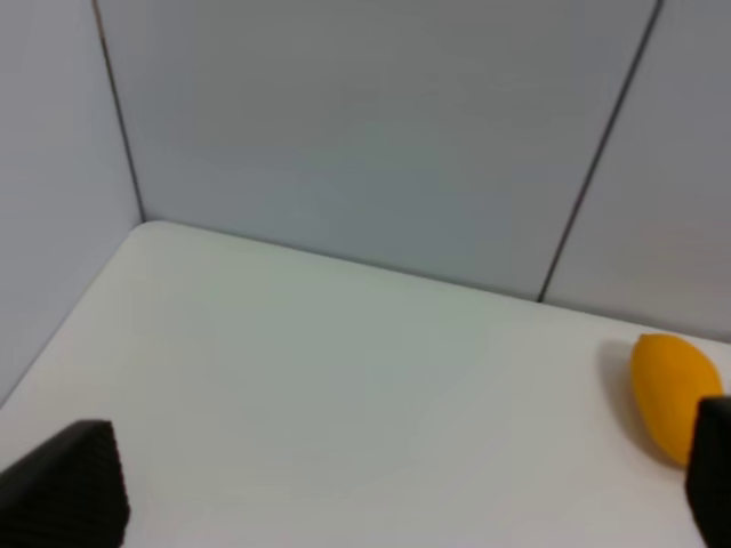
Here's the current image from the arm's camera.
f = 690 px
**farther from camera: point [382, 242] or point [274, 72]?**
Point [382, 242].

**What is the distance between the camera and point [434, 34]?**
19.4in.

**Does point [618, 425] appear deeper in the image than point [157, 186]? Return a boolean.**
False

